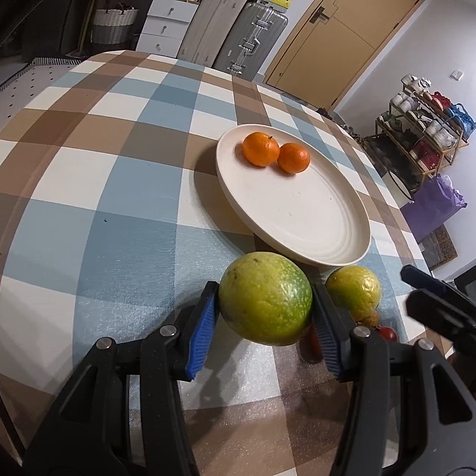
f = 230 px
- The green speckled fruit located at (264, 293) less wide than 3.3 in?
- Yes
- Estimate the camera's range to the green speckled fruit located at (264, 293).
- 3.9 in
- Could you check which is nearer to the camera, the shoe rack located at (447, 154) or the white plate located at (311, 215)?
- The white plate
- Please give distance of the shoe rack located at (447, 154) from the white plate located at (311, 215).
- 68.9 in
